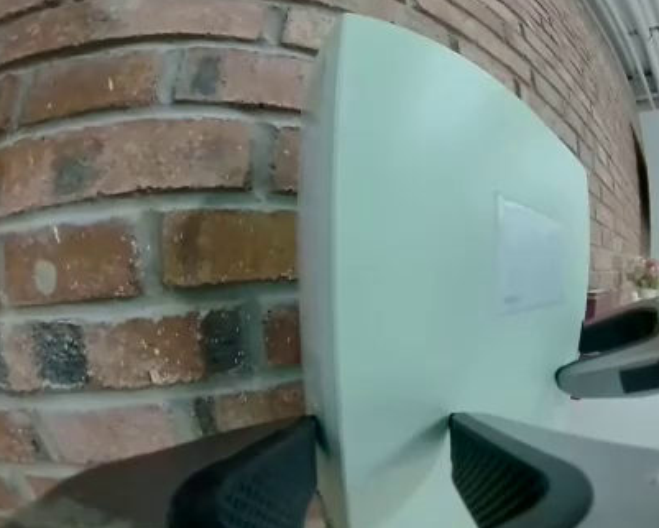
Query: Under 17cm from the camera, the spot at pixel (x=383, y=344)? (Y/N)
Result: Y.
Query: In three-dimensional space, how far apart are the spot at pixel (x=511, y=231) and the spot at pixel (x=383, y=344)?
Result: 8cm.
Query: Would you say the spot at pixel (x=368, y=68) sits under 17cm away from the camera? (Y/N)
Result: Y.
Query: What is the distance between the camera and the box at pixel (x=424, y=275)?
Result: 8cm.
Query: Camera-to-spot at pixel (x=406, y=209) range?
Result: 7cm.
